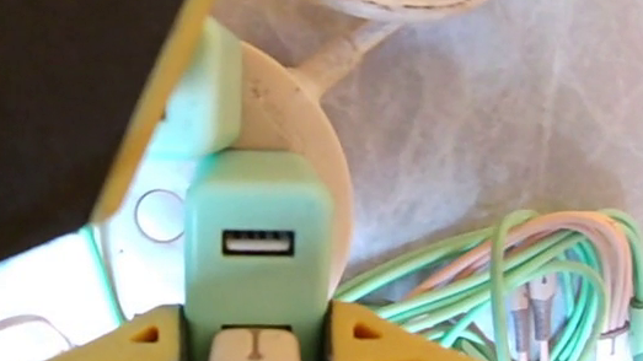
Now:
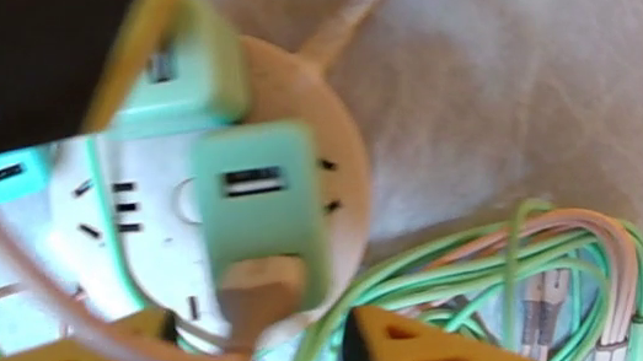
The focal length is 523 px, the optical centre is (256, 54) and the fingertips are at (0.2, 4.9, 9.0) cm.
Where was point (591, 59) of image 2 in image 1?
[611, 61]
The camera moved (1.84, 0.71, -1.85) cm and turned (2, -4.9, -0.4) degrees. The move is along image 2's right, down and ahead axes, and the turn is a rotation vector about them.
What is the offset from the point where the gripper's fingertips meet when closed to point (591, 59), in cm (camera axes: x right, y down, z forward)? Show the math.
Match in image 1: (611, 61)
Lens distortion: too large to triangulate
Depth by eye ≈ 16.3 cm
Right of the camera ≈ 12.5 cm
Down from the camera ≈ 0.2 cm
From the fingertips = (right, down, depth) - fingertips = (12.5, 0.2, 16.3) - (0.2, 4.9, 9.0) = (12.3, -4.7, 7.3) cm
If I closed now, would that point be between the fingertips? no
